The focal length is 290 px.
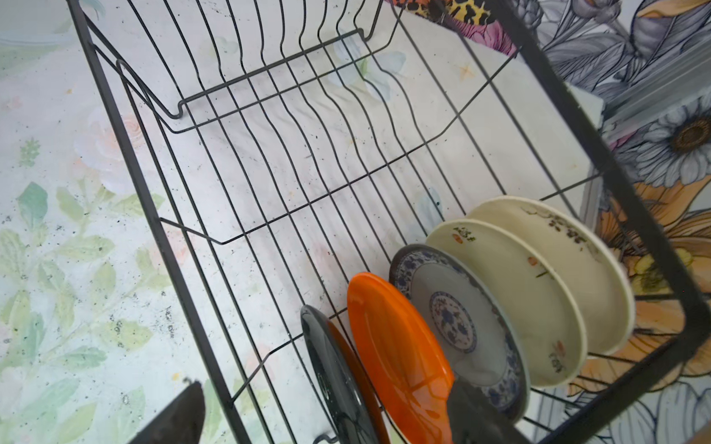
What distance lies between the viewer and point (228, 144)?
1.109 feet

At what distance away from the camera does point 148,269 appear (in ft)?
0.96

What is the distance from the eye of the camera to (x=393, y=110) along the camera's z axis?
0.39m

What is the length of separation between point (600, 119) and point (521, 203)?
313 millimetres

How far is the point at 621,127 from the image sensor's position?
0.48m

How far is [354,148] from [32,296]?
38.9 centimetres

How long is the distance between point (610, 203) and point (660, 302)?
156 millimetres

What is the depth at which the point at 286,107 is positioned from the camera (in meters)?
0.36

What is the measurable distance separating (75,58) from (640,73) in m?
0.74

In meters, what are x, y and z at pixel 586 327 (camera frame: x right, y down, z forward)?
(0.169, 0.074, 0.226)

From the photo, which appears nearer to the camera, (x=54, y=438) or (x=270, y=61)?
(x=54, y=438)

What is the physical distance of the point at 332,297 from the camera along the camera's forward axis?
12.58 inches

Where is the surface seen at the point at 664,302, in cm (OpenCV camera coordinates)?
(33.3, 8.3, 34.1)

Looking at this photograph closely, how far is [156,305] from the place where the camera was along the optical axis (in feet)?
0.94

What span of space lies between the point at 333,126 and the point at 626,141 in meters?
0.44

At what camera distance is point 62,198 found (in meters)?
0.29

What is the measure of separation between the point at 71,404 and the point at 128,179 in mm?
228

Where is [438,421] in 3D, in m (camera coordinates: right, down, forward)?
(0.061, 0.140, 0.213)

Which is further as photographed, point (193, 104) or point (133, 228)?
point (193, 104)

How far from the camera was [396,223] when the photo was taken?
35.1 cm
